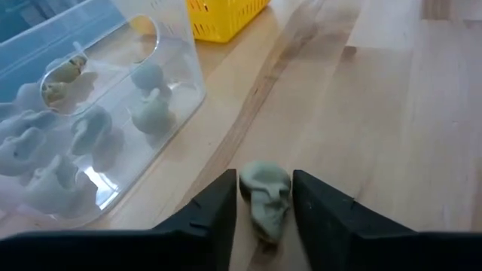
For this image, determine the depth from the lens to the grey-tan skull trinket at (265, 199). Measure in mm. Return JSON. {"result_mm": 98}
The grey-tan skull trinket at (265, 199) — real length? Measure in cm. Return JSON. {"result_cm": 3.2}
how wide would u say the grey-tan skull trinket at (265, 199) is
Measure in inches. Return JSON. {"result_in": 0.6}
